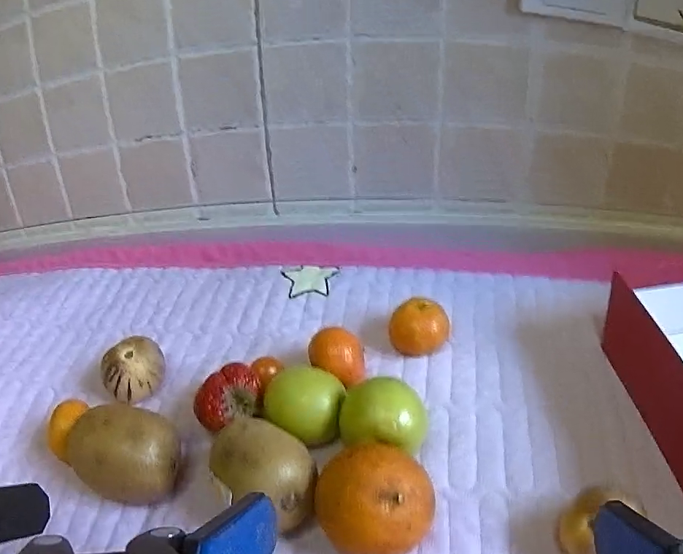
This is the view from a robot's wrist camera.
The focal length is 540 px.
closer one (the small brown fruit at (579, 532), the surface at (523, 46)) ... The small brown fruit at (579, 532).
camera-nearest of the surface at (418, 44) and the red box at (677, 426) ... The red box at (677, 426).
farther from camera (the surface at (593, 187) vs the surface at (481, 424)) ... The surface at (593, 187).
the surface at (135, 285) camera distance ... 45.6 cm.
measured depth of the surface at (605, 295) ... 41.0 cm.
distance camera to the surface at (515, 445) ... 29.5 cm.
